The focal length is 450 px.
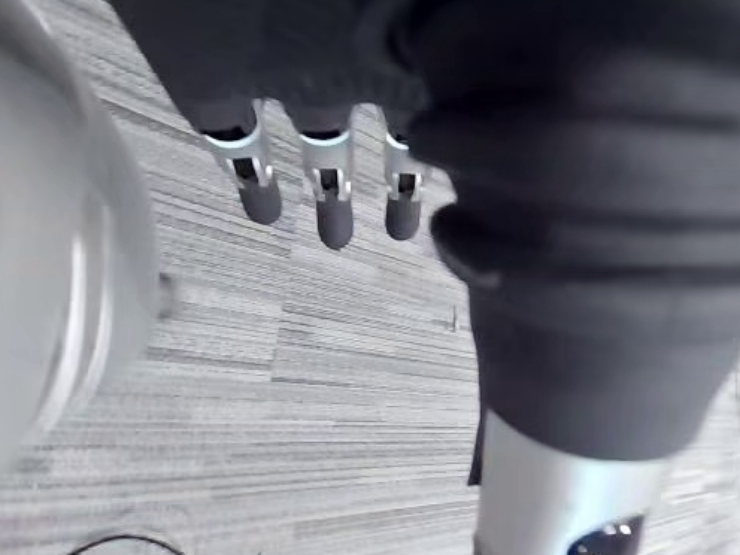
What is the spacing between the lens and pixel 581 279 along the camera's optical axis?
0.062 meters

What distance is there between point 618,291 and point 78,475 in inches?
25.59

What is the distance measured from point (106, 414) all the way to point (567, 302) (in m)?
0.622

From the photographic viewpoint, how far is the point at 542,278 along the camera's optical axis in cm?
6.4

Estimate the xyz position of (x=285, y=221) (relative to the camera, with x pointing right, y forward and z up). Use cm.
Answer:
(-12.5, 68.0, 8.1)

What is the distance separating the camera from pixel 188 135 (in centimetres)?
60.1

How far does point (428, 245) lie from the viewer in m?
0.836

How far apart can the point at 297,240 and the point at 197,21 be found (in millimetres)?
619

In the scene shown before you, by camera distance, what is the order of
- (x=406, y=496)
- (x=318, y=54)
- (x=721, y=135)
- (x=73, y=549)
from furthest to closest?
(x=406, y=496) → (x=73, y=549) → (x=318, y=54) → (x=721, y=135)

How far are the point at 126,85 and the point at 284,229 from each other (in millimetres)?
256

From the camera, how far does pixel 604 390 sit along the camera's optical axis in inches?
2.63

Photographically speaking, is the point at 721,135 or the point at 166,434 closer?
the point at 721,135

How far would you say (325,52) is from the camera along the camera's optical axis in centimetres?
8.0

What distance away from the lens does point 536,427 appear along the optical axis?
75 mm

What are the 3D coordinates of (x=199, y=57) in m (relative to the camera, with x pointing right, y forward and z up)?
(-0.032, 0.087, 0.041)

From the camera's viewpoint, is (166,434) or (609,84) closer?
(609,84)

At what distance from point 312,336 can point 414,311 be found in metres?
0.207

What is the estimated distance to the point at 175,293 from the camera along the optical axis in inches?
23.49

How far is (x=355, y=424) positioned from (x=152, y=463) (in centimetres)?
30.6

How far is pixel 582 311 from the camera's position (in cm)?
6.2

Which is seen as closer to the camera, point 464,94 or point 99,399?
point 464,94

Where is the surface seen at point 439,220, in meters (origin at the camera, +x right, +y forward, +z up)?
(0.013, 0.086, 0.011)

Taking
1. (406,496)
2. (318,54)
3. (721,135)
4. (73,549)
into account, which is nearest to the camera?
(721,135)
